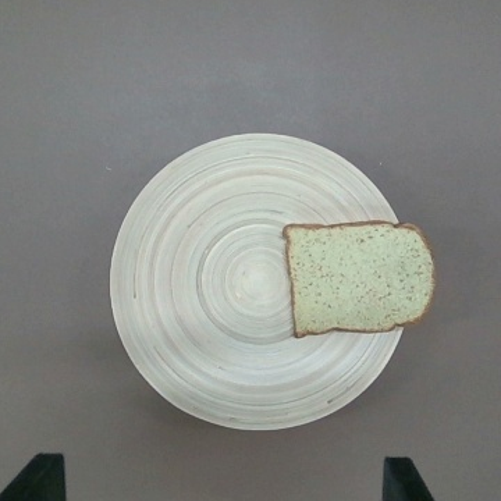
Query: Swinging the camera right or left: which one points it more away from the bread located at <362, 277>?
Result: left
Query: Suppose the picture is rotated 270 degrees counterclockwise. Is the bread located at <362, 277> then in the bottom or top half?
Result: bottom
